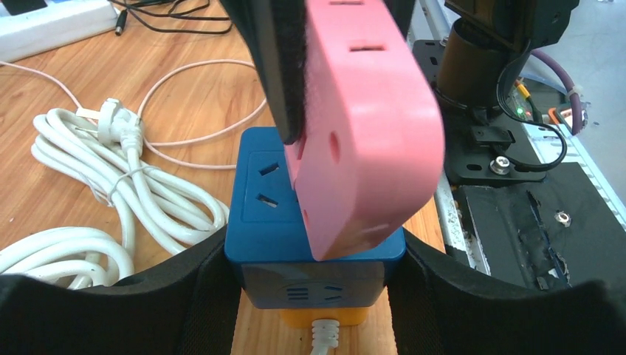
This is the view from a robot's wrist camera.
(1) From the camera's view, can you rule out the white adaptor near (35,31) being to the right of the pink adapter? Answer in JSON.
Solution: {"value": "yes"}
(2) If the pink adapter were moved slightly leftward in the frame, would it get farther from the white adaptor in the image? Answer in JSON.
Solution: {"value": "no"}
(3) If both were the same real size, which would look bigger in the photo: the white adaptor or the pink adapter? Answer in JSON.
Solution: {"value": "the pink adapter"}
